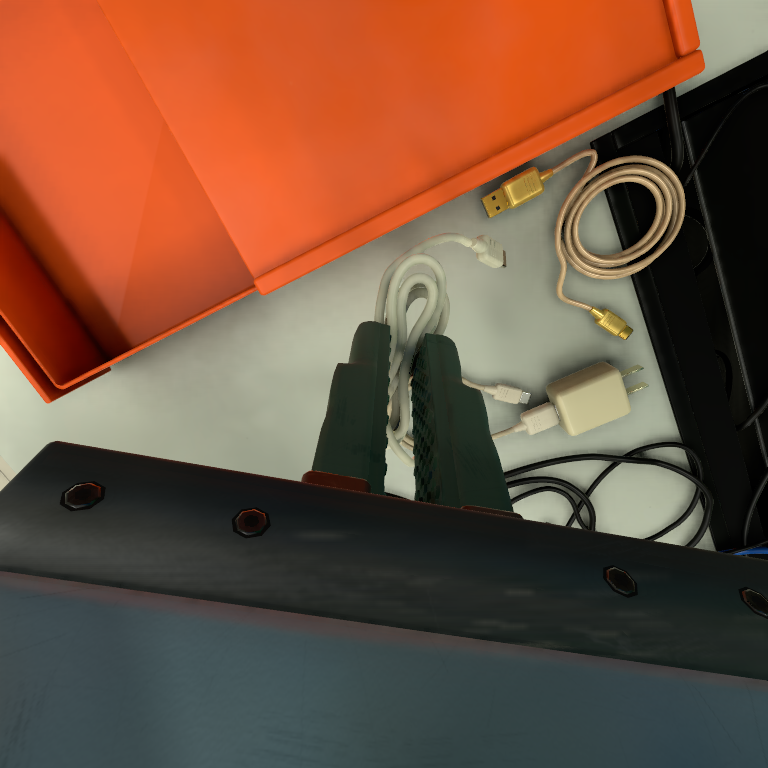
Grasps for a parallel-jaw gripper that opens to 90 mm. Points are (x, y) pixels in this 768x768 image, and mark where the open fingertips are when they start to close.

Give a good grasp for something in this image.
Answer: [[537, 371], [562, 442]]

